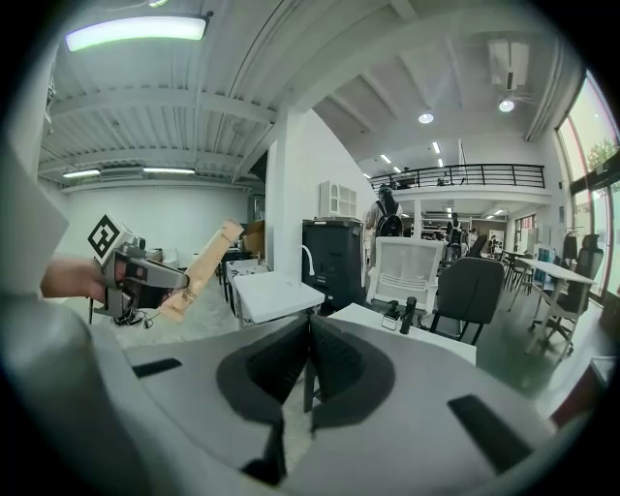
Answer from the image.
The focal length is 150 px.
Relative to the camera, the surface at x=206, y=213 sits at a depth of 3.72m.
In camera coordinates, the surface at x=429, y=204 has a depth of 4.71m.
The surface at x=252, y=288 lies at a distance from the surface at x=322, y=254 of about 0.73m.
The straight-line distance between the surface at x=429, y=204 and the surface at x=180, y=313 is 6.89m.
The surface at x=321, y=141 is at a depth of 2.69m.
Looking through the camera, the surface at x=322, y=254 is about 1.45m away.
